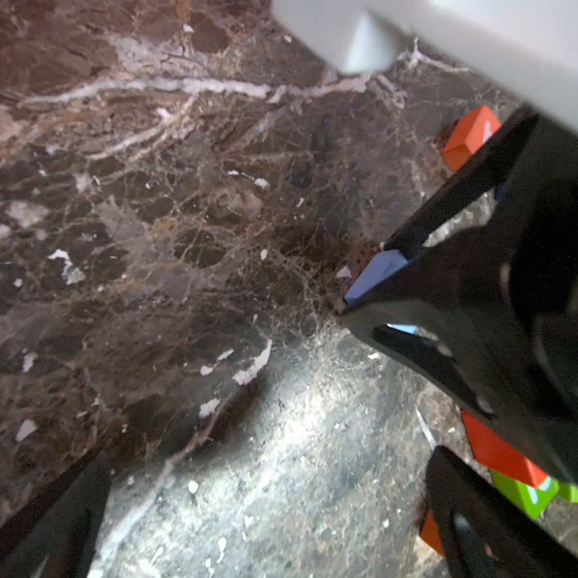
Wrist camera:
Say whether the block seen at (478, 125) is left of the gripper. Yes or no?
No
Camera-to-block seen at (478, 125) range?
6.7 in
